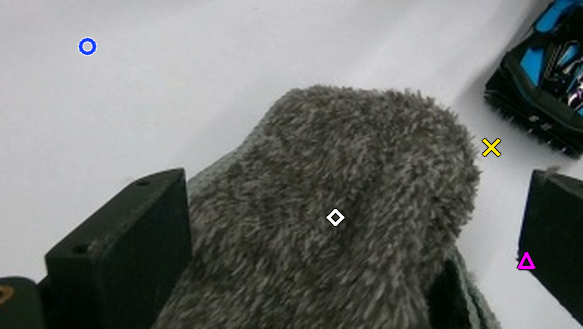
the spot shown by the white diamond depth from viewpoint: 5.4 inches
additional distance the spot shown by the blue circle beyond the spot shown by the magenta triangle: 5.2 inches
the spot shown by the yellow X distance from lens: 8.0 inches
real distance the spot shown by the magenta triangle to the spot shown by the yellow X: 5.0 inches
